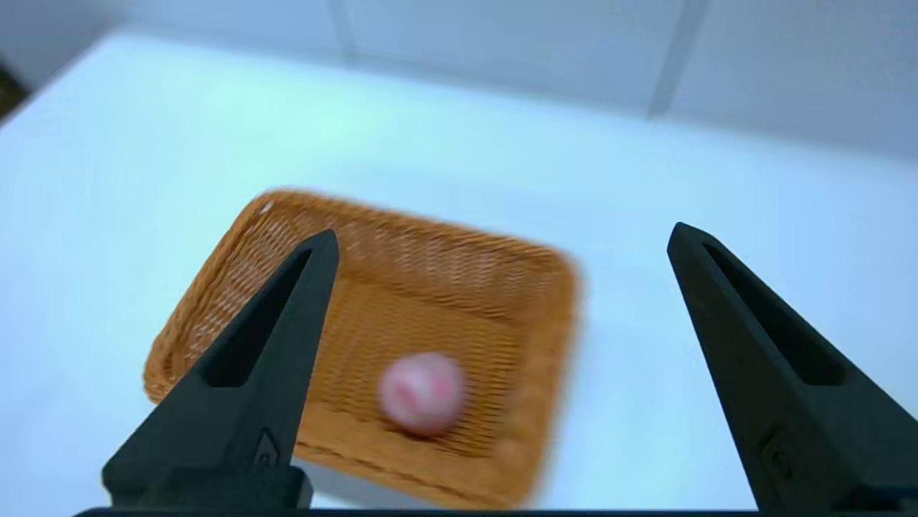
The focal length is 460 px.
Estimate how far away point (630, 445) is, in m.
0.346
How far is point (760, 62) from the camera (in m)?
0.423
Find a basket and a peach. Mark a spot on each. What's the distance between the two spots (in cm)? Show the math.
Basket: at (372, 337), depth ≈ 40.5 cm
Peach: at (422, 391), depth ≈ 33.1 cm
Gap across the image ≈ 5.6 cm
Depth gap = 40.5 - 33.1 = 7.4 cm
Distance = √(gap across the image² + depth gap²) = √(5.6² + 7.4²) = 9.3 cm
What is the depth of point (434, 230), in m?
0.369
